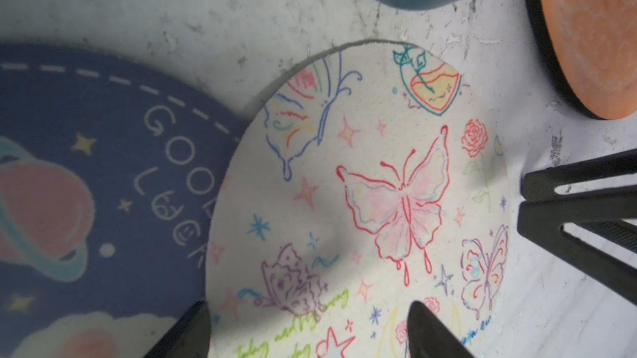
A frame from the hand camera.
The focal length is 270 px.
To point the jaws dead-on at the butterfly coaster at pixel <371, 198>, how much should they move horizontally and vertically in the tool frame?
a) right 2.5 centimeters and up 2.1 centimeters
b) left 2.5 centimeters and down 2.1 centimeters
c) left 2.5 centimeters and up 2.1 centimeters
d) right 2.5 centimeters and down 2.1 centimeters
a
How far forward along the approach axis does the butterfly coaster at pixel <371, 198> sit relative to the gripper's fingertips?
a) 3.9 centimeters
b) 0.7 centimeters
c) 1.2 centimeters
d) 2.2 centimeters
a
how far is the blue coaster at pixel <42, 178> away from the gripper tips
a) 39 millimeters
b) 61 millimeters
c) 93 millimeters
c
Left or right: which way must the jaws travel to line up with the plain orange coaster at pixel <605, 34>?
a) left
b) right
b
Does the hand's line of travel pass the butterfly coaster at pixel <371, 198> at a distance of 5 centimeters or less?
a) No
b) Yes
b
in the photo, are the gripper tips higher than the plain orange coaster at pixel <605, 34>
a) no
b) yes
a
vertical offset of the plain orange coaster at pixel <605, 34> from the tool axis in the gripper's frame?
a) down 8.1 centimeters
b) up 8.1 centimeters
b
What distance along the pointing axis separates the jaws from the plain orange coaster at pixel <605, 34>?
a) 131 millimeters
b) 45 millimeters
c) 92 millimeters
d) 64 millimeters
a
